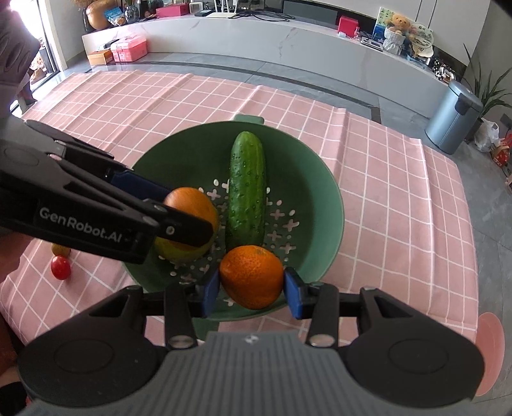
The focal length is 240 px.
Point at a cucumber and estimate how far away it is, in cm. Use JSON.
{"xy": [248, 179], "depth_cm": 22.4}
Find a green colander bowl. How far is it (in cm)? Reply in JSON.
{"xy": [304, 218], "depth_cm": 24.8}
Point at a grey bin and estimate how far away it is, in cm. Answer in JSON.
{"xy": [447, 119], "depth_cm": 90.3}
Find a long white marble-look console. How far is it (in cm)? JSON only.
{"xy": [301, 45], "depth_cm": 121.7}
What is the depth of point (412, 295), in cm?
22.4
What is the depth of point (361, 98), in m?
1.22
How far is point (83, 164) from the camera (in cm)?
13.1
